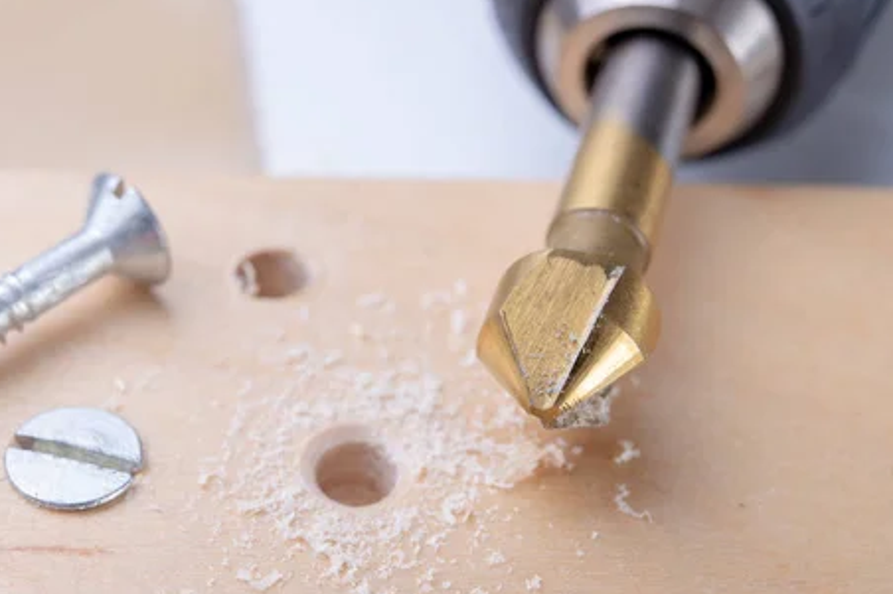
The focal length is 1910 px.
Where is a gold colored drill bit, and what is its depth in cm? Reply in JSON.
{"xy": [595, 245], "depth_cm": 13.8}
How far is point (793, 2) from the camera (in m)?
0.155
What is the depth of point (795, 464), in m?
0.140
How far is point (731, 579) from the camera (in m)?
0.133
